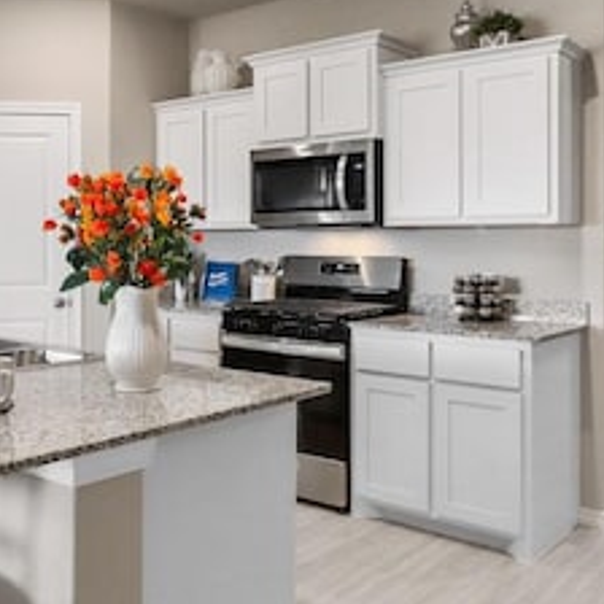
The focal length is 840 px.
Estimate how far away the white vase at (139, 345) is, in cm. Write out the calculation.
Endpoints: (136, 286), (135, 392)
True span ≈ 26.5 cm
Span in the image = √((136 − 135)² + (392 − 286)²) = 106 px
Distance = focal length × true span / span in the image = 840 × 26.5 / 106 = 210.0 cm
